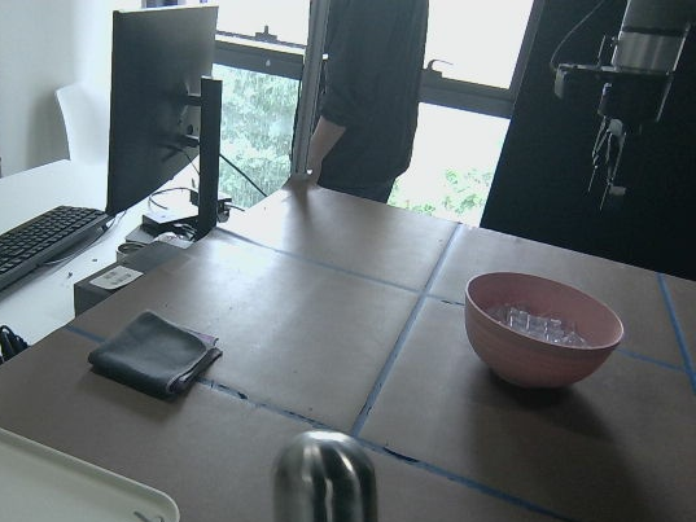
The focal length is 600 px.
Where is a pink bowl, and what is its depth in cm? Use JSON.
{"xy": [528, 362], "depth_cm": 71.9}
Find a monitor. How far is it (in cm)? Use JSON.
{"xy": [165, 126], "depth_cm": 116.0}
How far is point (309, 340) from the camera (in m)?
0.829
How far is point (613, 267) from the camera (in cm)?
120.5
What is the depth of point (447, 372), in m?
0.798
